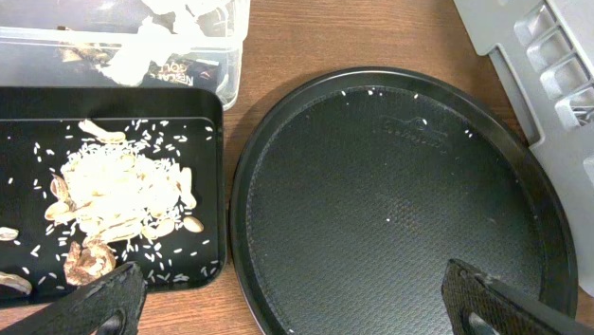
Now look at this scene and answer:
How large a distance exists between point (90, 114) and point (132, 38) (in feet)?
0.377

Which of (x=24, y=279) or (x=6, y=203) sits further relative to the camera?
(x=6, y=203)

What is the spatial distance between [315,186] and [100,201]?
20.3 centimetres

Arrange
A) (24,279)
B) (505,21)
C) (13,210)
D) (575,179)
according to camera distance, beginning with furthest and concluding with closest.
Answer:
1. (505,21)
2. (575,179)
3. (13,210)
4. (24,279)

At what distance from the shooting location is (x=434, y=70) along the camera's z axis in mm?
422

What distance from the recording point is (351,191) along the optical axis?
0.328 m

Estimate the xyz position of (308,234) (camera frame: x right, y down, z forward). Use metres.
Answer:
(0.011, 0.066, 0.304)

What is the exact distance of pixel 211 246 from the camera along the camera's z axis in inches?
11.23

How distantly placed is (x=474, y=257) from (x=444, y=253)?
1.33 inches

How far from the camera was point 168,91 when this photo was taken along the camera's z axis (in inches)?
11.77

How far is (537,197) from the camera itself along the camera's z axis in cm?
35.3

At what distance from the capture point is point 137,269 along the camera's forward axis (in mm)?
91

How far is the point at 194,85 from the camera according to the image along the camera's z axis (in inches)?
12.83

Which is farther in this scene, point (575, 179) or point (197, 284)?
point (575, 179)

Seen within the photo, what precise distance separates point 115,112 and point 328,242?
25.2 cm

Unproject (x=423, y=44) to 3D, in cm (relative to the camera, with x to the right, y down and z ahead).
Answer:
(18.2, -17.7, 44.0)

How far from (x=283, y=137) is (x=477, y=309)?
0.903ft

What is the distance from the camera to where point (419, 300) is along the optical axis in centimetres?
29.6

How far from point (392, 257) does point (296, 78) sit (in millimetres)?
233

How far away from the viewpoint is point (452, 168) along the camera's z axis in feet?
1.181

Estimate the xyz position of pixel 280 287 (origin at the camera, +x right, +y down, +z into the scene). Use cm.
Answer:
(-1.5, 11.0, 28.2)

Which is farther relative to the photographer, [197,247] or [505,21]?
[505,21]

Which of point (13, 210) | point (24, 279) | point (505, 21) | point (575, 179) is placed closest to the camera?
point (24, 279)
